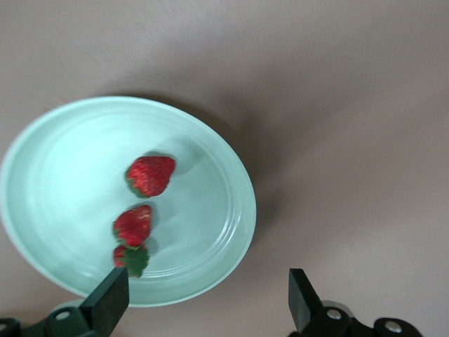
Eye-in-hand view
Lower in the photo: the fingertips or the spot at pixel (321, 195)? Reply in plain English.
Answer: In the photo, the fingertips appear lower than the spot at pixel (321, 195).
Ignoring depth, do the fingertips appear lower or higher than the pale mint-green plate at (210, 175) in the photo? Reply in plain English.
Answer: In the photo, the fingertips appear lower than the pale mint-green plate at (210, 175).
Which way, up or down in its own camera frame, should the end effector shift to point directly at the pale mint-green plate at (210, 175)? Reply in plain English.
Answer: The gripper should go up.
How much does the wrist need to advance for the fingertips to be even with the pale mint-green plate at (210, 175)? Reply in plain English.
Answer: Approximately 2.8 inches.
